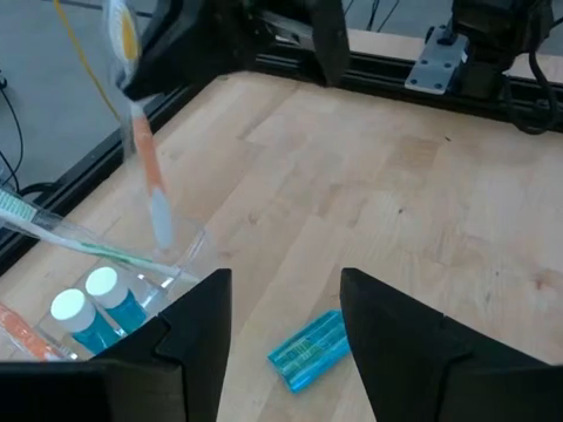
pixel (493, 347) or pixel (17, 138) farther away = pixel (17, 138)
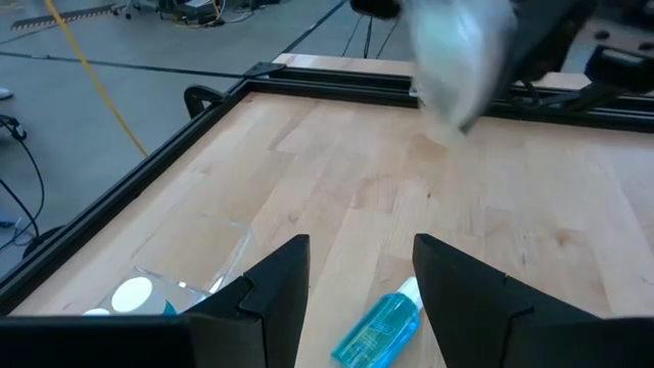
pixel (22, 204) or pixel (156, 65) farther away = pixel (156, 65)
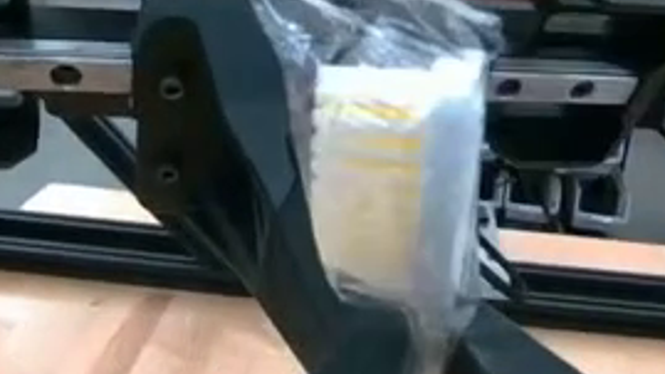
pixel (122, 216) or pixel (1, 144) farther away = pixel (122, 216)
